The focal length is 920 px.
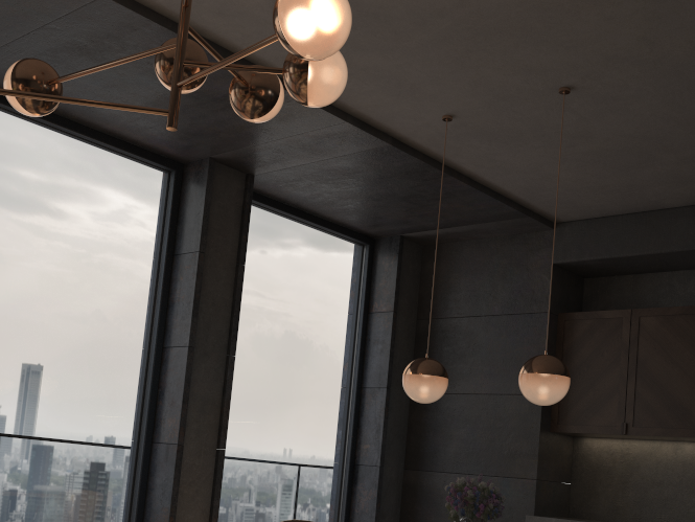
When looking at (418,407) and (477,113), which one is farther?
(418,407)

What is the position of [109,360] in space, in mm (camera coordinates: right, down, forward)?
(-1441, 600, 5566)

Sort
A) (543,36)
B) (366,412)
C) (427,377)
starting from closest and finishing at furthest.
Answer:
(543,36) → (427,377) → (366,412)

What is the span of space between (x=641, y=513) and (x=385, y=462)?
191 centimetres

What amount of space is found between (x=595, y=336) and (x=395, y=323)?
153 centimetres

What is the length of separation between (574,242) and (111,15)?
3.67 m

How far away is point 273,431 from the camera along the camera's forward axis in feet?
21.3

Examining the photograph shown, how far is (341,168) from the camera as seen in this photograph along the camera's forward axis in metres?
5.90

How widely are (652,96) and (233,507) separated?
369 cm

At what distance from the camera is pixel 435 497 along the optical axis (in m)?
6.85

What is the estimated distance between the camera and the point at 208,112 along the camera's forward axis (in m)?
5.21

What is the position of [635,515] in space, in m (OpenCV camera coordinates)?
(2.02, 1.77, 6.27)

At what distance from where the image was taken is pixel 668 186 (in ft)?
19.0

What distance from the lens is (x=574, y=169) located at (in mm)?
5664

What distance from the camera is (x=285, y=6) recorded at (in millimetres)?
2250

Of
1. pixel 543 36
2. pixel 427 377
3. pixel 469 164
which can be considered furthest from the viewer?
pixel 469 164

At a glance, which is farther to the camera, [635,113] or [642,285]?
[642,285]

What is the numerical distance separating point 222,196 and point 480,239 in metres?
2.17

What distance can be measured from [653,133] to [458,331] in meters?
2.52

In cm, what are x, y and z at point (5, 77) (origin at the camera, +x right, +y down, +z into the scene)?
(-114, -60, 320)

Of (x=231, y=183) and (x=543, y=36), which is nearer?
(x=543, y=36)

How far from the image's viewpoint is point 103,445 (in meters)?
5.47

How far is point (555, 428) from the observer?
6473 mm
